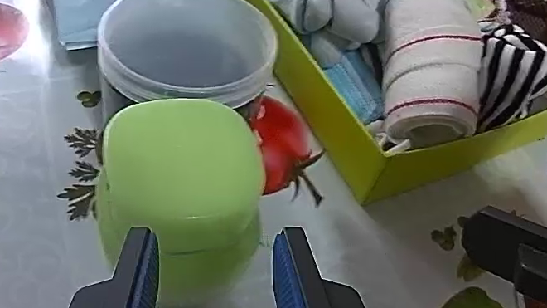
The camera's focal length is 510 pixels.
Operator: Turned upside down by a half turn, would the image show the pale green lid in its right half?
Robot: yes
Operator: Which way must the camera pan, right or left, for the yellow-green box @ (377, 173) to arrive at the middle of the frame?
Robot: right
